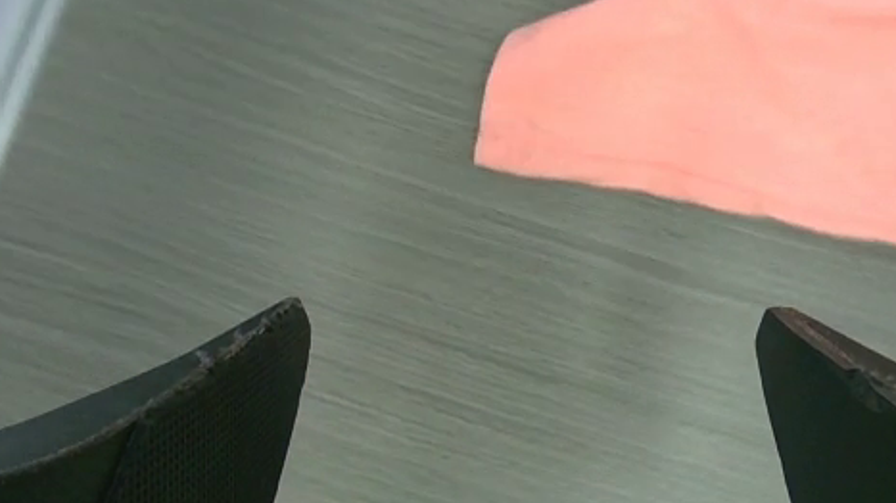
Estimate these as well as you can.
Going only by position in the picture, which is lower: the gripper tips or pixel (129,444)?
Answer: Pixel (129,444).
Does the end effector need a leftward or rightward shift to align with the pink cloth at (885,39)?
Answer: Right.
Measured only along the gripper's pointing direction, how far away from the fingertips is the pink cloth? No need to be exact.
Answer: Approximately 23 cm.
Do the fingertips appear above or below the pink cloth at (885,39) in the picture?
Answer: Below.
